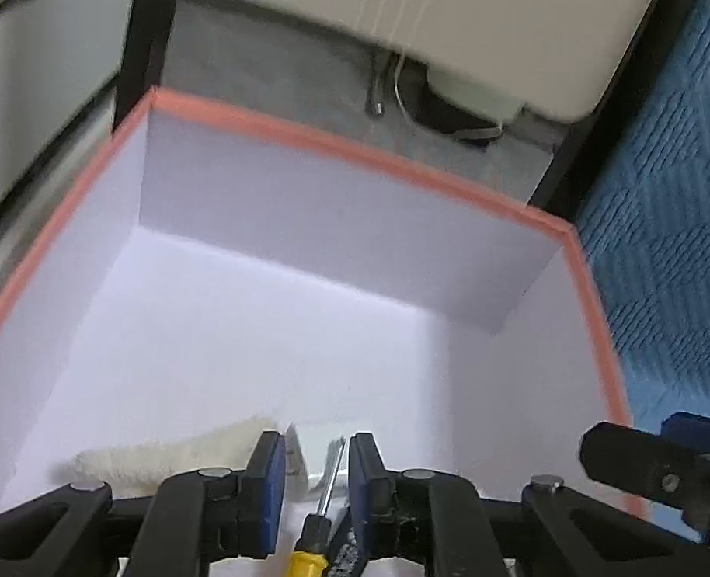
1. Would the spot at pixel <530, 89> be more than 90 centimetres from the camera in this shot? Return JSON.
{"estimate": false}
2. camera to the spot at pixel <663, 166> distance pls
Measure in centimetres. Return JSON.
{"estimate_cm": 37.6}
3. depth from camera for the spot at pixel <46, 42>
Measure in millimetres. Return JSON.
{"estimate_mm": 475}
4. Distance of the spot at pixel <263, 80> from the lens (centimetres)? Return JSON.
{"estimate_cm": 146.3}
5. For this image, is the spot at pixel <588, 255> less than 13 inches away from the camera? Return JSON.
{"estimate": false}
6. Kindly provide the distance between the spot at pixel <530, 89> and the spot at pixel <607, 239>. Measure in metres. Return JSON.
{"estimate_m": 0.132}
